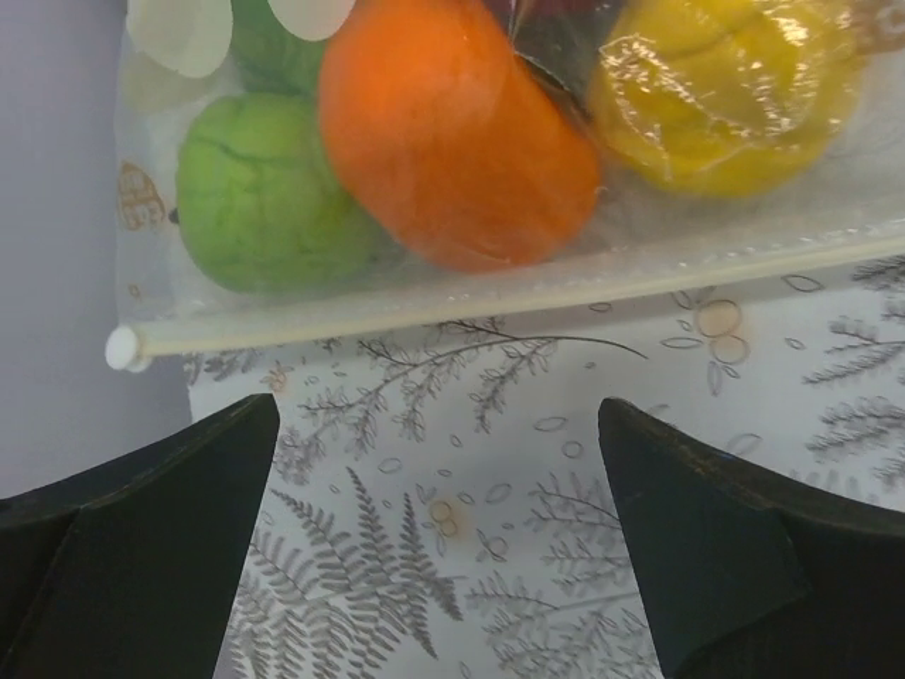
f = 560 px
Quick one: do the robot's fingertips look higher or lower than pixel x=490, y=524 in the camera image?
higher

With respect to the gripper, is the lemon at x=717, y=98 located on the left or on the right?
right

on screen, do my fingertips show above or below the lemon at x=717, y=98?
below

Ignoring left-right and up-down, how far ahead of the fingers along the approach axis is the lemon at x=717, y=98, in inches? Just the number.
1.7

